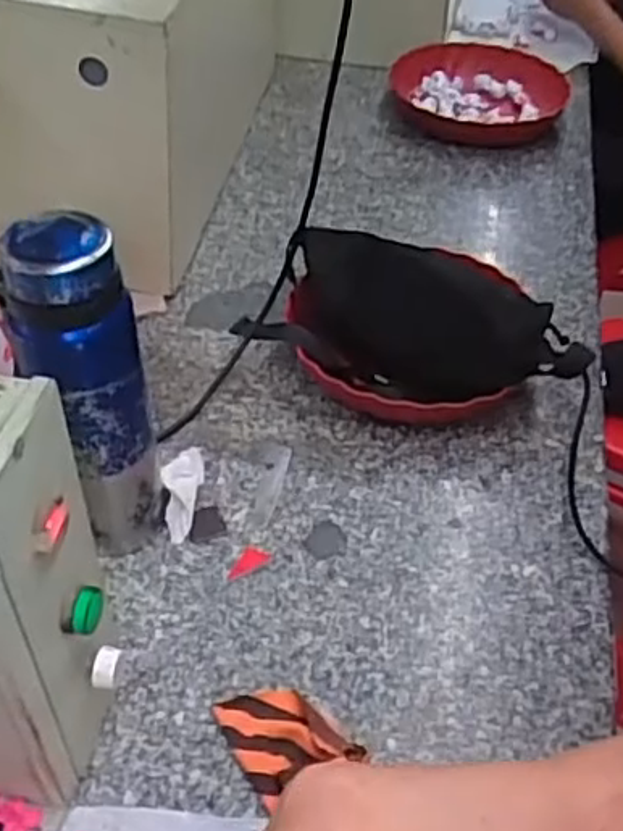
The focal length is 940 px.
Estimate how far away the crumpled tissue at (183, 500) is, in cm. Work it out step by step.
Edges: (179, 452), (189, 534)
Real size ≈ 6.9 cm
Apparent size = sqrt((189 - 179)^2 + (534 - 452)^2) = 83 px
Distance = focal length * real size / apparent size = 940 * 6.9 / 83 = 78.1 cm
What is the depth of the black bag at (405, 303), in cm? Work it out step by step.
Edges: (301, 256), (594, 358)
Real size ≈ 29.3 cm
Apparent size = sqrt((594 - 301)^2 + (358 - 256)^2) = 310 px
Distance = focal length * real size / apparent size = 940 * 29.3 / 310 = 88.8 cm
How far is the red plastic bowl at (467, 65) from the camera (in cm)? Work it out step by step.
Edges: (388, 81), (568, 104)
Real size ≈ 24.9 cm
Apparent size = sqrt((568 - 388)^2 + (104 - 81)^2) = 181 px
Distance = focal length * real size / apparent size = 940 * 24.9 / 181 = 129.3 cm
